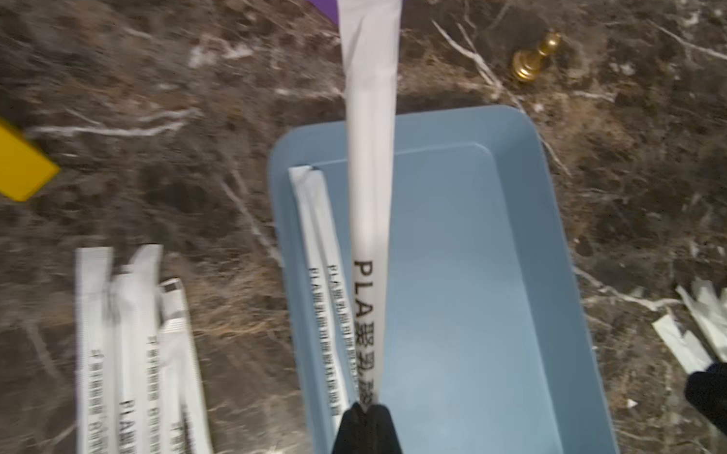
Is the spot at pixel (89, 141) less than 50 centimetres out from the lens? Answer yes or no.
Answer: Yes.
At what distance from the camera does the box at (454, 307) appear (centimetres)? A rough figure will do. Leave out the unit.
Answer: 24
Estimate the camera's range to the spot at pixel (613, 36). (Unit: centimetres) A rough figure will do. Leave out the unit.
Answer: 32
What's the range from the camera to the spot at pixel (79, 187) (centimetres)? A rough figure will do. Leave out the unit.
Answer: 21
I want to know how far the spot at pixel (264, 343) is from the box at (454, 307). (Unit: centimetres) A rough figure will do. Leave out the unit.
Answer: 14
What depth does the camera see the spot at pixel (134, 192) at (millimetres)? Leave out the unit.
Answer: 212
